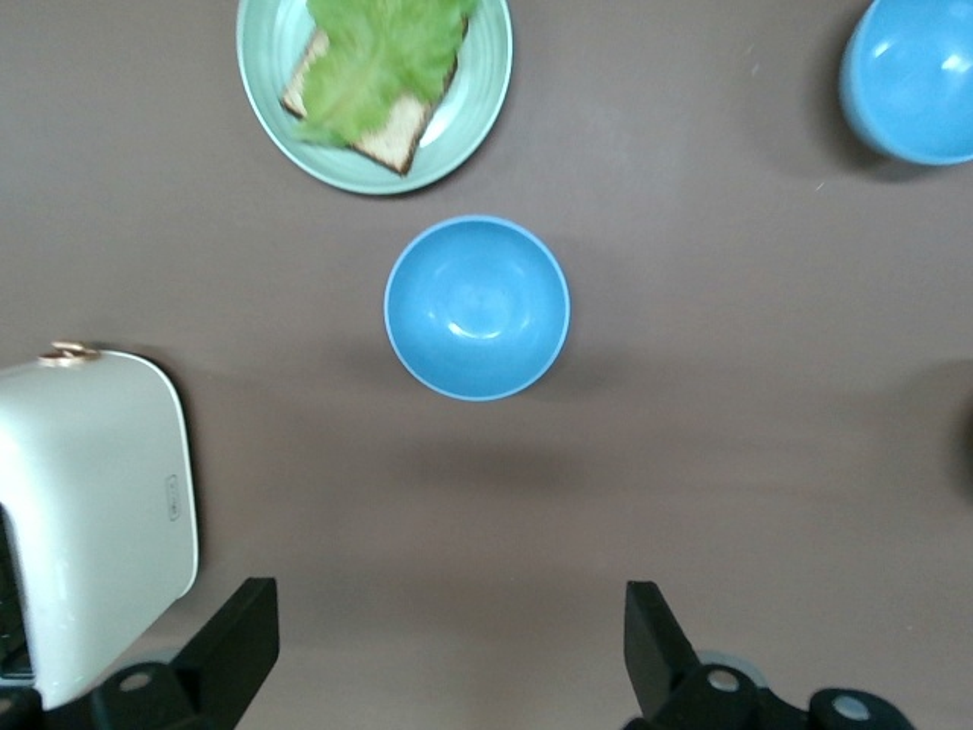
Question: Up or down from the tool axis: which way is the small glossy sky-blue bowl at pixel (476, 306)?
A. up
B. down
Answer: A

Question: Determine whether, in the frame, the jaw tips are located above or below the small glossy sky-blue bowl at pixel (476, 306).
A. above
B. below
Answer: B

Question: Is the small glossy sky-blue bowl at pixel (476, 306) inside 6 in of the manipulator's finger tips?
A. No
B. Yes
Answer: A

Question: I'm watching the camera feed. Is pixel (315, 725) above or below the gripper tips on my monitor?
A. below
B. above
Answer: A

